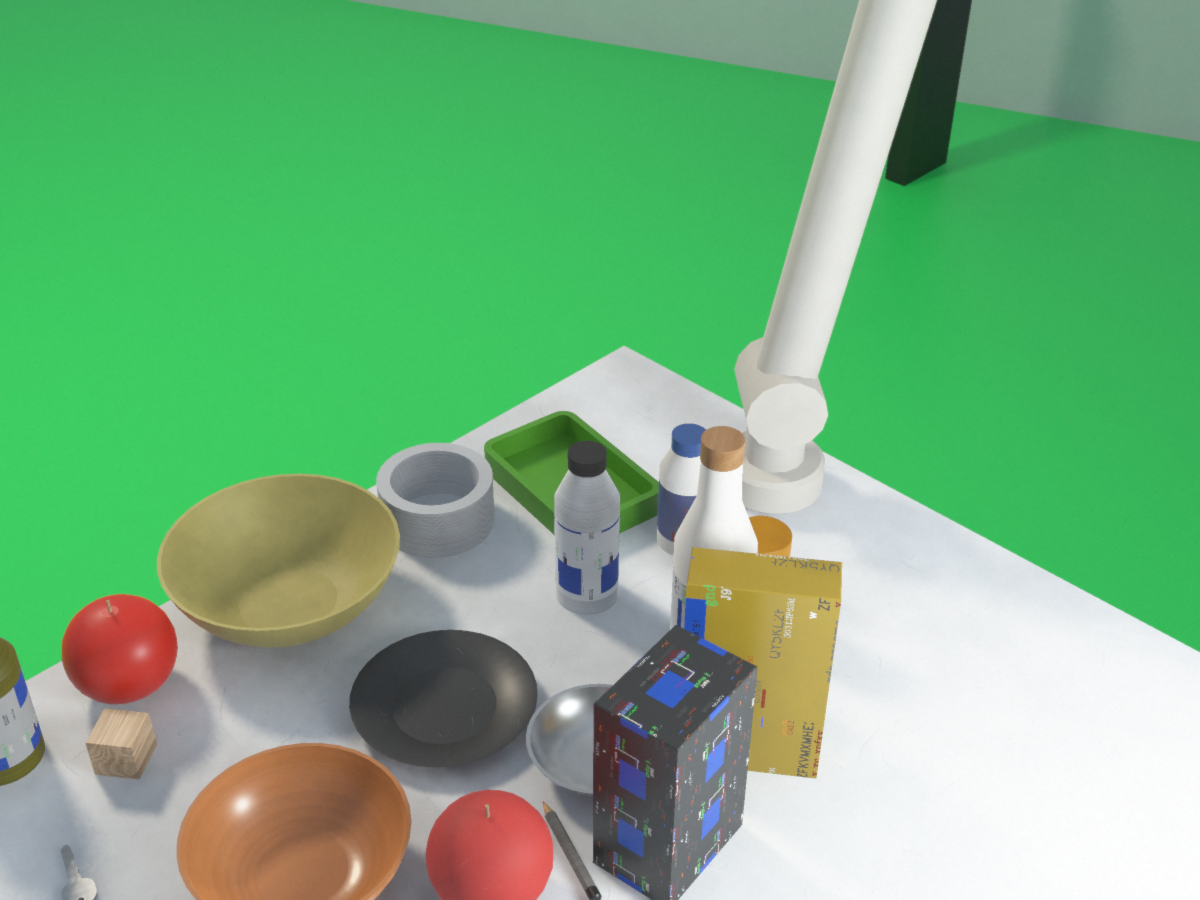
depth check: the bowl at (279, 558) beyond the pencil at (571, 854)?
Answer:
Yep.
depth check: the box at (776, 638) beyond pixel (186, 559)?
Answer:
Nope.
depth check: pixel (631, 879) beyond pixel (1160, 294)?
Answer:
Nope.
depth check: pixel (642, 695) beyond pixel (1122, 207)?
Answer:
Nope.
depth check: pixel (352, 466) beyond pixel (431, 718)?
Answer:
Yep.
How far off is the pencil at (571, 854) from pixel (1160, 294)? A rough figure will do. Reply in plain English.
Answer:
The estimated distance from the pencil at (571, 854) to pixel (1160, 294) is 2.62 m.
